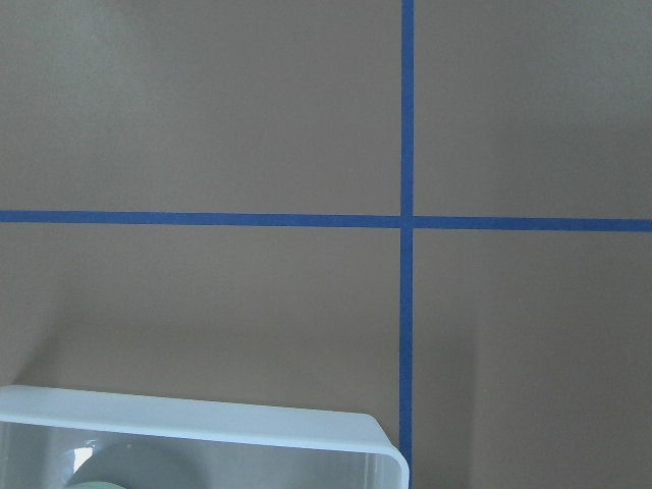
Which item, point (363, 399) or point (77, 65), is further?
point (77, 65)

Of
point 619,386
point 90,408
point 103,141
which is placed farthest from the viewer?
point 103,141

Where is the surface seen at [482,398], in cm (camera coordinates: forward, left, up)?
(37.0, -12.2, -11.8)

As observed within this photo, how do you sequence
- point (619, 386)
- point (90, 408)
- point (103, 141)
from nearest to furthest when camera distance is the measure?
point (90, 408) < point (619, 386) < point (103, 141)

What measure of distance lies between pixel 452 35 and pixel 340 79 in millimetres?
99

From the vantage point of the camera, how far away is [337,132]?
1.276 ft

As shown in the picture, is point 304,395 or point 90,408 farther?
point 304,395

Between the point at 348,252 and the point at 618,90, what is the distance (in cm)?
25.5

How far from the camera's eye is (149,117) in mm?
396

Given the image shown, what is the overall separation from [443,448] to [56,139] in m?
0.405

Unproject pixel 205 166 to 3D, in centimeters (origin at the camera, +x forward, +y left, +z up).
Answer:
(39.1, 10.0, 6.7)

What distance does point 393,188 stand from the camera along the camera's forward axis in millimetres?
384

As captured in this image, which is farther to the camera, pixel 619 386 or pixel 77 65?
pixel 77 65

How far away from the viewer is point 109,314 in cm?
38.6

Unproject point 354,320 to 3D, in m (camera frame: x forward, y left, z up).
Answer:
(0.378, -0.022, -0.058)

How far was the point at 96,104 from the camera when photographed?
1.307ft

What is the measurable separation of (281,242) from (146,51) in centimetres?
20.0

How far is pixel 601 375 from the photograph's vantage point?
1.208 ft

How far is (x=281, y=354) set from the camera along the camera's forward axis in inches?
14.91

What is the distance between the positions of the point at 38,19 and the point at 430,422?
1.542ft

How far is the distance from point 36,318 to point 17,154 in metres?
0.139

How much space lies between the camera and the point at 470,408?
370 mm

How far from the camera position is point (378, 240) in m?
0.382
